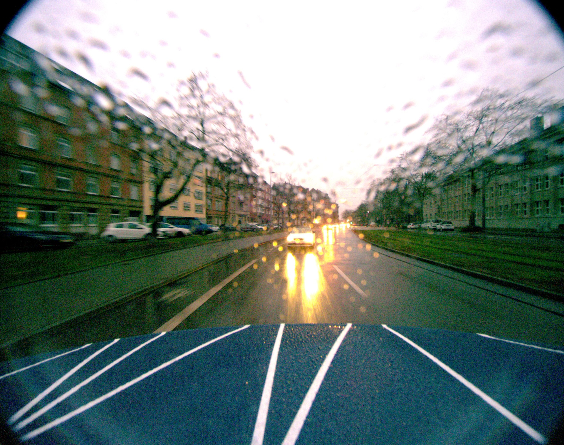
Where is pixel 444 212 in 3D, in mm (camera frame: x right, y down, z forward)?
(43190, -3258, 53031)

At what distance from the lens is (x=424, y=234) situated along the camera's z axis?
2120 centimetres

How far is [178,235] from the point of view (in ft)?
56.1

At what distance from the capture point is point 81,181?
2103 cm

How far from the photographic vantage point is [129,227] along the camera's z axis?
14.1 meters

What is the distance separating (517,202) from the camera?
3039cm

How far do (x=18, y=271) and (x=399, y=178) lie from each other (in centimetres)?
5165

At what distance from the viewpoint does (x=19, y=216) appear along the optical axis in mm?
16861

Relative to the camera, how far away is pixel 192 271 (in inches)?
288

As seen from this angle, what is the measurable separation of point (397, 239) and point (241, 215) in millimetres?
43836

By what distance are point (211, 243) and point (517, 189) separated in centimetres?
4571

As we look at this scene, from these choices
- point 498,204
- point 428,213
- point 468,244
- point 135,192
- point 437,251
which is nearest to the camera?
point 437,251

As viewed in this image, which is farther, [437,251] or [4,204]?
[4,204]

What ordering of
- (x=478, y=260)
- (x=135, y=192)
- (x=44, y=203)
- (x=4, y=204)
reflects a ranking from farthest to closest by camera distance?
(x=135, y=192) > (x=44, y=203) > (x=4, y=204) > (x=478, y=260)

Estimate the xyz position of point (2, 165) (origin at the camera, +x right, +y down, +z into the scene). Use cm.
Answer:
(-2276, -478, 1609)

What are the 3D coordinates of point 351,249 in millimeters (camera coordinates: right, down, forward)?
(4051, 1501, 11770)

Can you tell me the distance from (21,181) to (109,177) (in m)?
7.05

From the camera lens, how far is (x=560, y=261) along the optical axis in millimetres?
6757

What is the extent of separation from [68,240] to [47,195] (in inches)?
589

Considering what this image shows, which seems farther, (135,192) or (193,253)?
(135,192)

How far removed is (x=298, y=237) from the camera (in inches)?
533

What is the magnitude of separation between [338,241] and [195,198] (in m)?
30.4

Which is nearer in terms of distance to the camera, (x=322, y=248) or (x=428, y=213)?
(x=322, y=248)
